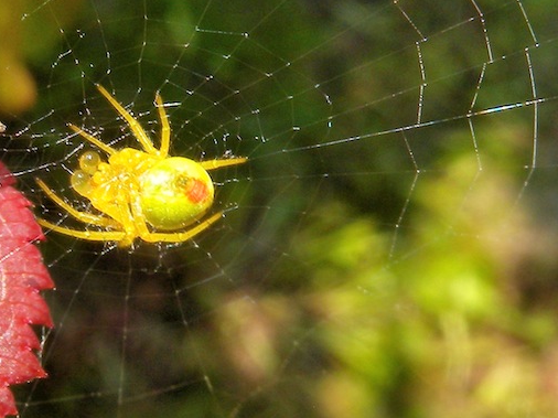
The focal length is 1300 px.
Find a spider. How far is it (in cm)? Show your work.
Pixel: (140, 189)
Endpoints: (39, 186), (246, 160)
Size in the image = sqrt((246 - 39)**2 + (186 - 160)**2) = 209 px
Physical size ~ 1.0 cm
Distance from the camera = focal length * physical size / size in the image = 1300 * 1.0 / 209 = 6.2 cm
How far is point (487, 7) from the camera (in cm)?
8.2
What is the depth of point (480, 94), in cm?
8.1
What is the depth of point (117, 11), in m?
0.075
